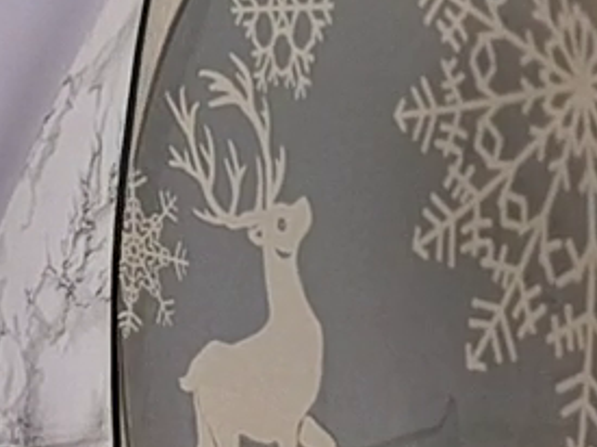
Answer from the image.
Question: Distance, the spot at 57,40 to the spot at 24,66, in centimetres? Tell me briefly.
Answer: About 3.0 cm, straight-line.

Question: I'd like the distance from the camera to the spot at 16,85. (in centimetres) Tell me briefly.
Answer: 42.3 cm from the camera.

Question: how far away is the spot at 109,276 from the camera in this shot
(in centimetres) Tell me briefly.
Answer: Depth: 32.9 cm.

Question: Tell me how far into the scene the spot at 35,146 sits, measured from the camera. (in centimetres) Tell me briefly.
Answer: It's about 43.3 cm away.

